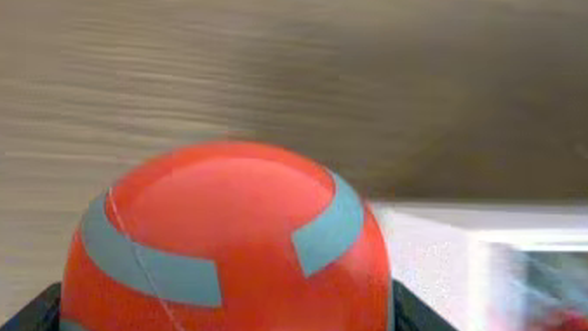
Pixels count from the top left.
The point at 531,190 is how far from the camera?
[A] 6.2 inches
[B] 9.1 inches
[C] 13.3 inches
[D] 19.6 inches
[C] 13.3 inches
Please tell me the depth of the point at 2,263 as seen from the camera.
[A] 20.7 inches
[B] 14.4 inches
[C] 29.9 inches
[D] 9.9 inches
[D] 9.9 inches
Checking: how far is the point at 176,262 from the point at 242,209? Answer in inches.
0.5 inches
